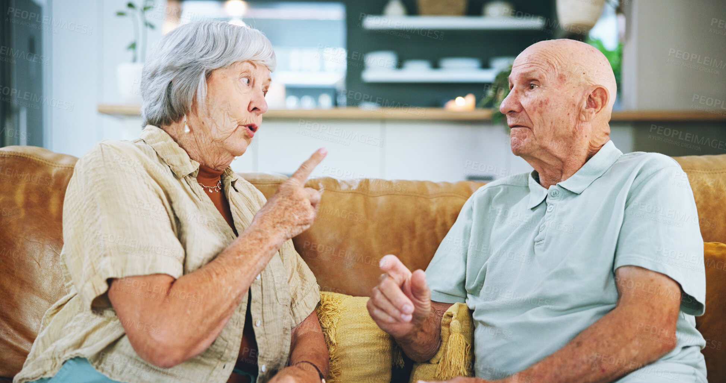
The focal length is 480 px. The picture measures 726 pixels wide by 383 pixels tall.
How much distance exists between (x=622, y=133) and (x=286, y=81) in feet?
11.3

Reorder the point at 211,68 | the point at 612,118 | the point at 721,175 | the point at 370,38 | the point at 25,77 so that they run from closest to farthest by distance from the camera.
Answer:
the point at 211,68, the point at 721,175, the point at 612,118, the point at 25,77, the point at 370,38

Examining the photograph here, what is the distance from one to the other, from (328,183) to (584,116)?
2.48 feet

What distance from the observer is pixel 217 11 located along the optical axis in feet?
16.6

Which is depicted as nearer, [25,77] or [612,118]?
[612,118]

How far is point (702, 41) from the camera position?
2.87m

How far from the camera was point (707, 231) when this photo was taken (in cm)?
136

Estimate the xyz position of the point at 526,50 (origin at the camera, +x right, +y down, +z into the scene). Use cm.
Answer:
(42, -36, 125)

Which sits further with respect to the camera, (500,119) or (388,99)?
(388,99)

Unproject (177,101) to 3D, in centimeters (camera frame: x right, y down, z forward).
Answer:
(-42, -20, 109)

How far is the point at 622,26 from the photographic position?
313 cm

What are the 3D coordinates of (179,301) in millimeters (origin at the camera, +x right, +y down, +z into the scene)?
(-304, 183, 802)

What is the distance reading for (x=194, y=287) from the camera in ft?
2.68

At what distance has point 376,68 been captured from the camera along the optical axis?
4668 millimetres

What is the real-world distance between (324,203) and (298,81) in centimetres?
398

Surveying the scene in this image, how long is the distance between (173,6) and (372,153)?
298cm

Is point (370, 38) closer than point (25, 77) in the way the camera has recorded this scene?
No

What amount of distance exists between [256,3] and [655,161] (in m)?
4.79

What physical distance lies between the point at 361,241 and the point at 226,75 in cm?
61

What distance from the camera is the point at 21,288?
1.24m

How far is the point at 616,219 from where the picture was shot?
995 mm

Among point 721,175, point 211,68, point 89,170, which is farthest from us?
point 721,175

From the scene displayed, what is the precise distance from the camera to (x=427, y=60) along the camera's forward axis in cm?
510
